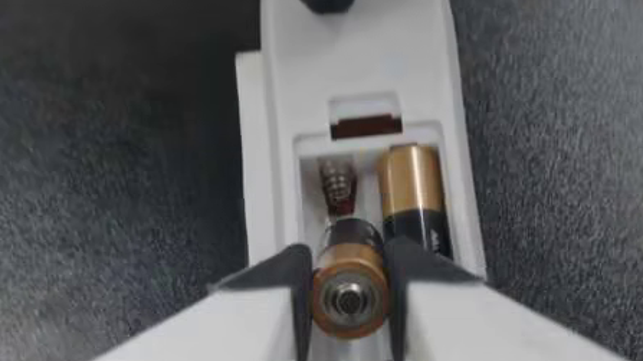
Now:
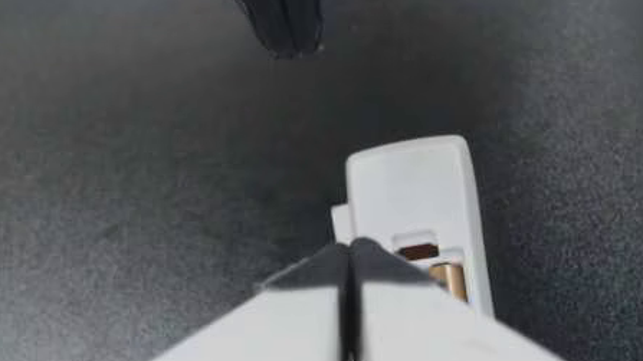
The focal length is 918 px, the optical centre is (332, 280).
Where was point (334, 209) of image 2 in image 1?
[240, 57]
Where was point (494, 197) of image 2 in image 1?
[478, 64]
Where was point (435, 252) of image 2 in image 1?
[396, 127]
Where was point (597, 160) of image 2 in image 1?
[631, 26]
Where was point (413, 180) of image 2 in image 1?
[368, 15]
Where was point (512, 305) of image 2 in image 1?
[497, 223]
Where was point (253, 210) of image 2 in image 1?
[117, 50]
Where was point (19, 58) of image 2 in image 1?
out of view
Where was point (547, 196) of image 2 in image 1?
[556, 69]
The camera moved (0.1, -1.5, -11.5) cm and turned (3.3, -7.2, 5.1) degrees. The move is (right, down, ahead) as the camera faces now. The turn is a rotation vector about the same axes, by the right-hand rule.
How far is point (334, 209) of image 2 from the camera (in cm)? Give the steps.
Same point in image 1: (240, 57)
Lens distortion: small
Without the rotation = (240, 57) rotated by (-3.3, 7.2, -5.1) degrees = (339, 117)
Shift in y = 117 - 209 = -92 px
Pixels from centre = 117 - 280 = -163 px
Depth = (focal length · move down - pixels from centre · move ahead) / shift = (918 · (-1.5) - (-163) · (-11.5)) / (-92) = (-1377 - 1874.5) / (-92) = -3251.5 / (-92) = 35.3 cm
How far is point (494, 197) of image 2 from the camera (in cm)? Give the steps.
Same point in image 1: (478, 64)
Lens distortion: small
Without the rotation = (478, 64) rotated by (-3.3, 7.2, -5.1) degrees = (579, 97)
Shift in y = 97 - 197 = -100 px
Pixels from centre = 97 - 280 = -183 px
Depth = (focal length · move down - pixels from centre · move ahead) / shift = (918 · (-1.5) - (-183) · (-11.5)) / (-100) = (-1377 - 2104.5) / (-100) = -3481.5 / (-100) = 34.8 cm
